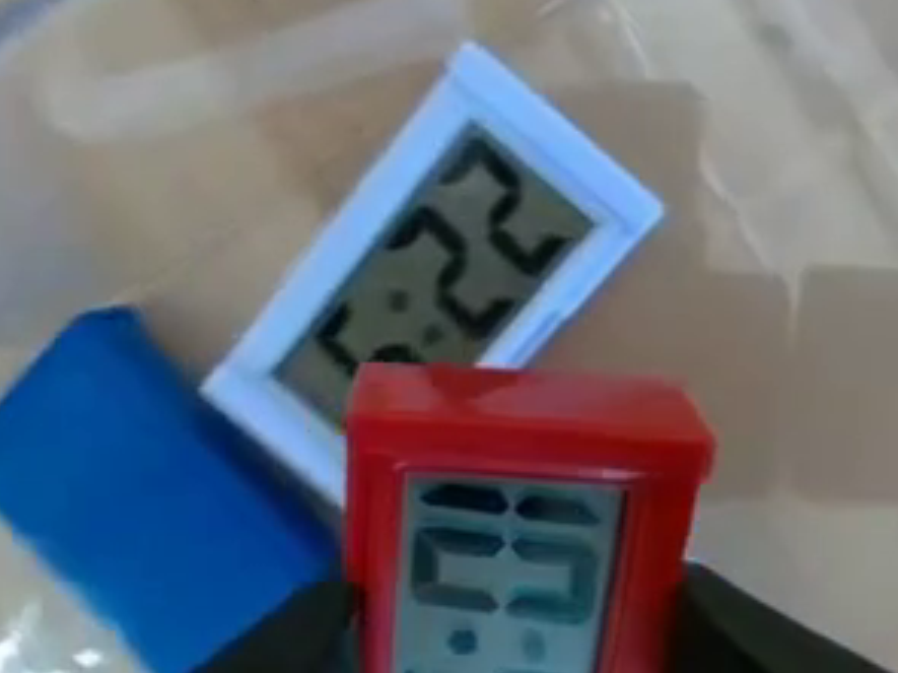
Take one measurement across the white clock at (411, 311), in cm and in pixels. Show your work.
True size ≈ 6.2 cm
Endpoints: (287, 461), (569, 121)
Size in the image = √((569 − 287)² + (461 − 121)²) = 442 px
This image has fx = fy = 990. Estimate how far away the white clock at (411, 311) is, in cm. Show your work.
Distance = focal length × true size ÷ size in the image = 990 × 6.2 ÷ 442 = 13.9 cm
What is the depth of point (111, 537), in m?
0.154
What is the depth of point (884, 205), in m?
0.145
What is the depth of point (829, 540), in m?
0.159
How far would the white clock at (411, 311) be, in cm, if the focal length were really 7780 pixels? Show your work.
Distance = focal length × true size ÷ size in the image = 7780 × 6.2 ÷ 442 = 109.1 cm
